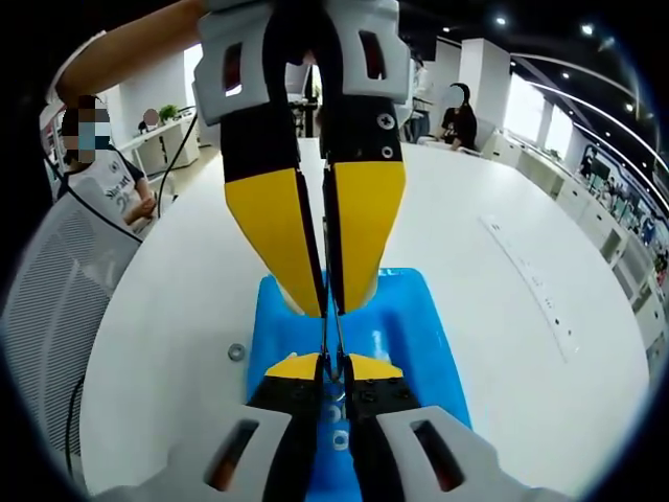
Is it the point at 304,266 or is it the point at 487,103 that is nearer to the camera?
the point at 304,266

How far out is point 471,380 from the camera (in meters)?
0.14

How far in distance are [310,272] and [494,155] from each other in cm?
376.9

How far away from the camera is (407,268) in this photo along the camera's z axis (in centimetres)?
16.7

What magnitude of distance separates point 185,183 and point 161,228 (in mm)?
2504

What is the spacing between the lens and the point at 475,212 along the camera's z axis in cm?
34.6

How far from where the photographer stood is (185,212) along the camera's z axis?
31.2 cm

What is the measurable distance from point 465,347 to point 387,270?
0.366 ft

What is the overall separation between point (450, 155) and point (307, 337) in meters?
0.73

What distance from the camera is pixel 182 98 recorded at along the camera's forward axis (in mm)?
2784

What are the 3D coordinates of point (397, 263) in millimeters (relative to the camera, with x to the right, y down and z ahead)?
(70, 9, 246)

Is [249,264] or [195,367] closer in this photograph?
[195,367]

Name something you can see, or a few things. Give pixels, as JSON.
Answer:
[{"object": "tweezers", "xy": [339, 337]}]

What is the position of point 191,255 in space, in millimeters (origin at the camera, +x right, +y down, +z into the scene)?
(-185, 0, 239)

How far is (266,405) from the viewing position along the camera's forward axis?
6.1 cm

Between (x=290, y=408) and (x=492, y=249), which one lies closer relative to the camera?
(x=290, y=408)

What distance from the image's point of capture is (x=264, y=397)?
2.56 inches

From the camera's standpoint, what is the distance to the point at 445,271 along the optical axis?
240 mm
